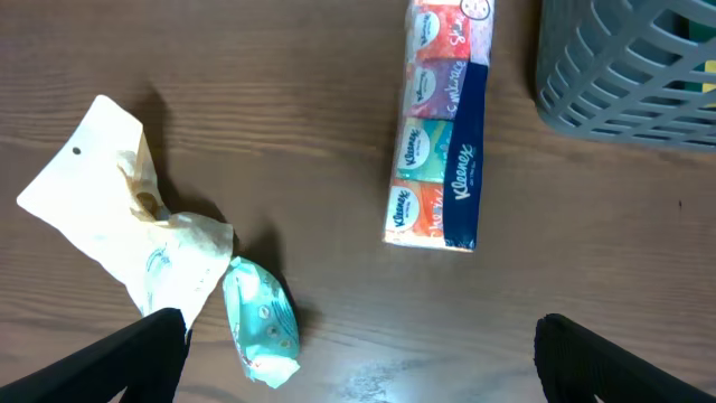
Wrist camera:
Operator: What's the distance between the cream paper bag @ (101, 213) and pixel (9, 224)? Use cm. Number only.
Robot: 14.0
Operator: What's the distance between the tissue pack @ (441, 133) and the small teal packet @ (260, 319)? Use cm. Number only.
Robot: 21.9
Operator: What's the distance between pixel (239, 374) and pixel (566, 151)? Use cm. Number only.
Robot: 37.5
Operator: What's the distance between pixel (649, 306) and pixel (36, 156)? Use cm. Number only.
Robot: 64.5
